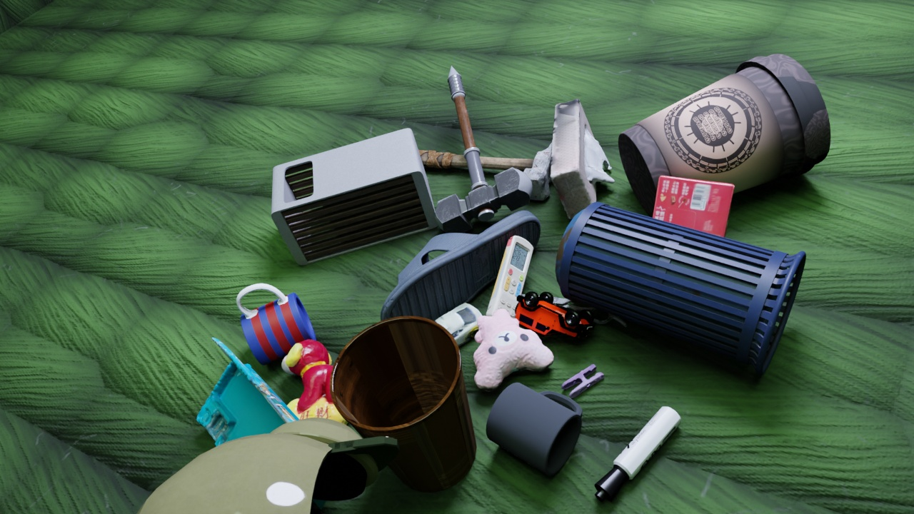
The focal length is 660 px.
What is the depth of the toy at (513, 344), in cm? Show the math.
Endpoints: (497, 309), (497, 386)
Physical size ~ 9.5 cm
Apparent size = 386 - 309 = 77 px
Depth = focal length * physical size / apparent size = 660 * 9.5 / 77 = 81.4 cm
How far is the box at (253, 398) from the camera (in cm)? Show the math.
Endpoints: (212, 337), (291, 422)
Physical size ~ 13.4 cm
Apparent size = sqrt((291 - 212)**2 + (422 - 337)**2) = 116 px
Depth = focal length * physical size / apparent size = 660 * 13.4 / 116 = 76.2 cm
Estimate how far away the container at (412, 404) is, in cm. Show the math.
Endpoints: (414, 316), (415, 490)
Physical size ~ 18.5 cm
Apparent size = sqrt((415 - 414)**2 + (490 - 316)**2) = 174 px
Depth = focal length * physical size / apparent size = 660 * 18.5 / 174 = 70.2 cm
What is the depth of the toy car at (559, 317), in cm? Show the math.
Endpoints: (515, 312), (593, 317)
Physical size ~ 9.7 cm
Apparent size = sqrt((593 - 515)**2 + (317 - 312)**2) = 78 px
Depth = focal length * physical size / apparent size = 660 * 9.7 / 78 = 82.1 cm
